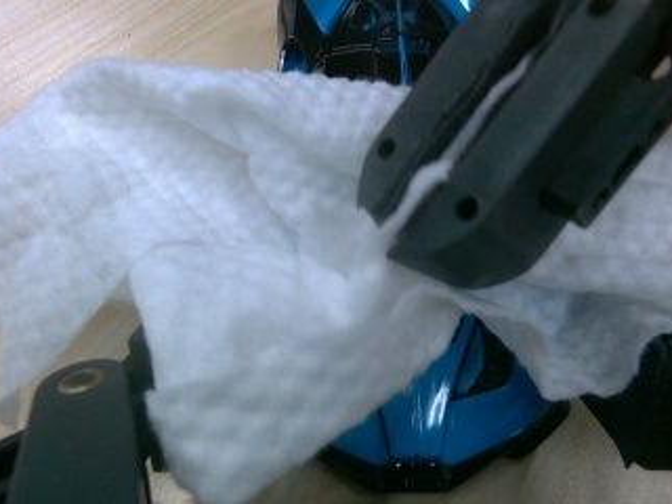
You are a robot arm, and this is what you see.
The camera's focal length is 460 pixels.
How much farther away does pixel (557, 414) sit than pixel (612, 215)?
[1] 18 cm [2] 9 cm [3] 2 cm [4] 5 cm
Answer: 3
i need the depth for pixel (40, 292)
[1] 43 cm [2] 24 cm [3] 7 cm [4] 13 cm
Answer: 3
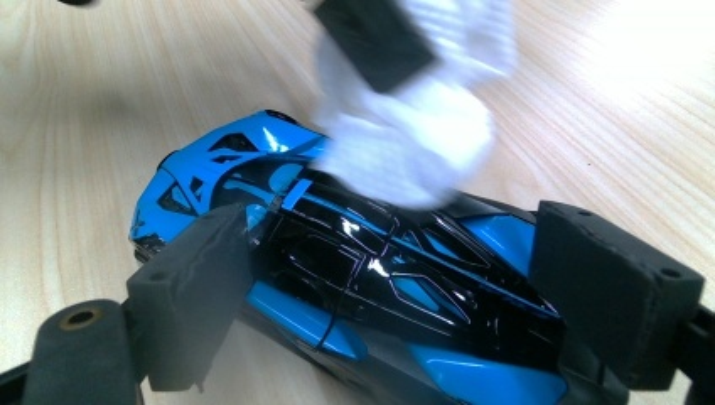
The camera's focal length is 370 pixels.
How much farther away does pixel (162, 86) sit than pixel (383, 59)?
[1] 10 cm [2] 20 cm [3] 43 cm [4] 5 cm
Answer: 1
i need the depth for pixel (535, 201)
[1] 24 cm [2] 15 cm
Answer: 2
